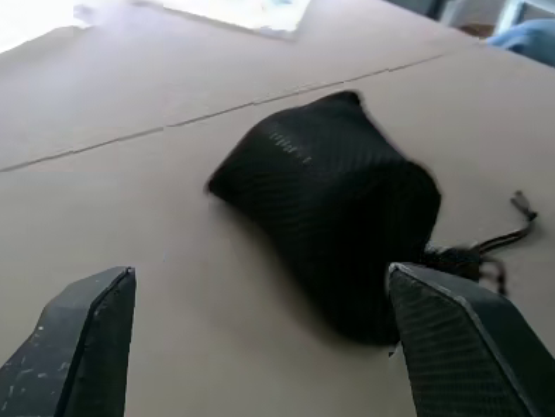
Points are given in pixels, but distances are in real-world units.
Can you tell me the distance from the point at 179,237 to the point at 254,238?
0.121 ft

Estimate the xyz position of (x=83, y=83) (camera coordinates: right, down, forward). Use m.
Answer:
(-0.132, -0.086, 0.372)

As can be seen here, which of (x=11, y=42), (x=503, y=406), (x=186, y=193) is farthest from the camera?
(x=11, y=42)

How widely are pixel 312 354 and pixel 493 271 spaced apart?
123 millimetres

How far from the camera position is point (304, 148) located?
0.814 ft

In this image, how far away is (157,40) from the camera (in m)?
0.470

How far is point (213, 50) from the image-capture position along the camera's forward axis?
1.575ft

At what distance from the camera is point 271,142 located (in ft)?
0.847

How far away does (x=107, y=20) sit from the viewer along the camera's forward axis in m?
0.481

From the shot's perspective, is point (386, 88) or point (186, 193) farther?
point (386, 88)

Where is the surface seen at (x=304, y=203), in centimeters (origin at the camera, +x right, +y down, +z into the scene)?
(1.1, -0.2, 22.7)

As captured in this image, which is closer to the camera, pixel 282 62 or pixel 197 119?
pixel 197 119

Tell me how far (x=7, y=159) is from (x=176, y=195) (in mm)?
91

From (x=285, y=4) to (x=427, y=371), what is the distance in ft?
1.963

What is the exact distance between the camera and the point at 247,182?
25.9 cm

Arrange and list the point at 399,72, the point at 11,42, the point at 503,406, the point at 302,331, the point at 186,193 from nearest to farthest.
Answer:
1. the point at 503,406
2. the point at 302,331
3. the point at 186,193
4. the point at 11,42
5. the point at 399,72

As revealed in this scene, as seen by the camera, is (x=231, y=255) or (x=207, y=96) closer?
(x=231, y=255)

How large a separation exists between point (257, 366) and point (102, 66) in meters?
0.284

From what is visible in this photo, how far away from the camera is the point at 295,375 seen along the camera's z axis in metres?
0.204

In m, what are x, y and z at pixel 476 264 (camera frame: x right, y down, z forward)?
(0.097, 0.028, 0.285)

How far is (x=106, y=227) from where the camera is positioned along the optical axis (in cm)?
25.3

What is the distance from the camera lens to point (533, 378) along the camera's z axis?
68mm

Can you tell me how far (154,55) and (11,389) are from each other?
410 mm
